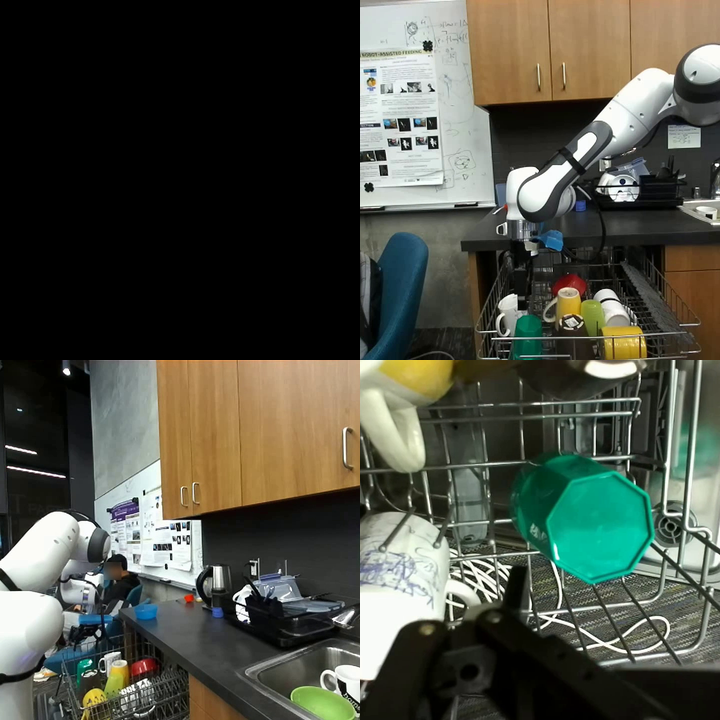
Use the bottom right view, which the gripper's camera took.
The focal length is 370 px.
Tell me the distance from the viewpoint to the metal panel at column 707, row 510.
37.5 cm
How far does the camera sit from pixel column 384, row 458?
21.3 cm
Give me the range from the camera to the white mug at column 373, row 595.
23.1 cm
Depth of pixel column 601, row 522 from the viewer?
20.8 cm
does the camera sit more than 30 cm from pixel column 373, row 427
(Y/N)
N
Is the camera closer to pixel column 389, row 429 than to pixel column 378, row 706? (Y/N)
N
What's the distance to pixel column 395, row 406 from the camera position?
20.4 cm
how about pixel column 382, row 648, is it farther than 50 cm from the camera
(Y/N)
N
